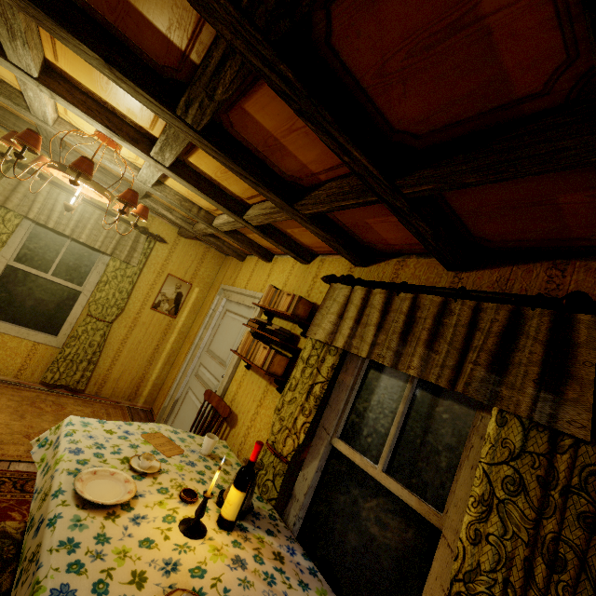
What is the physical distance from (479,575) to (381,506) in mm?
645

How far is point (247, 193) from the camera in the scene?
247 centimetres

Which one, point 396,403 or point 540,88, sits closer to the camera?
point 540,88

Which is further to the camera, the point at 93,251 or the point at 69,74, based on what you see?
the point at 93,251

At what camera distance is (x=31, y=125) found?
3107 mm

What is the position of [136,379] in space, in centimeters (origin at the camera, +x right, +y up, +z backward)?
(-258, -130, -477)

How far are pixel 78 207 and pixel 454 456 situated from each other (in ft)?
16.1

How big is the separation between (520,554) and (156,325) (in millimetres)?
4892

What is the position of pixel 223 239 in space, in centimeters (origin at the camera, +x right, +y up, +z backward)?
(-111, 86, -440)

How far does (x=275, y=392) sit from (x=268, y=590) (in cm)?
148

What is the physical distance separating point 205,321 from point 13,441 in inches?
95.6

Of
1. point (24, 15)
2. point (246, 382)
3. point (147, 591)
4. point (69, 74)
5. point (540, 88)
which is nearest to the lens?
point (540, 88)

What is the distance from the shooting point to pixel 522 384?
126 centimetres

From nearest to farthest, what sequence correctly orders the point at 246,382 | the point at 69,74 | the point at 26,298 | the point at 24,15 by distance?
the point at 24,15, the point at 69,74, the point at 246,382, the point at 26,298

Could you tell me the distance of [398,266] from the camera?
231 cm

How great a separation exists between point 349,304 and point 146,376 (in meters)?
4.06

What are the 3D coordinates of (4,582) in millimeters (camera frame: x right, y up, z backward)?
(-1187, -1150, -1204)

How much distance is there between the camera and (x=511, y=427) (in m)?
1.25

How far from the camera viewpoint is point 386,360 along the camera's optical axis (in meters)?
1.81

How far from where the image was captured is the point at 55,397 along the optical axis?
158 inches

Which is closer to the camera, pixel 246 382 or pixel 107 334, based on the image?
pixel 246 382

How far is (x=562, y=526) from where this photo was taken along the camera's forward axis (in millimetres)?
1041

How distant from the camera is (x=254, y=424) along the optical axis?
2.80 metres
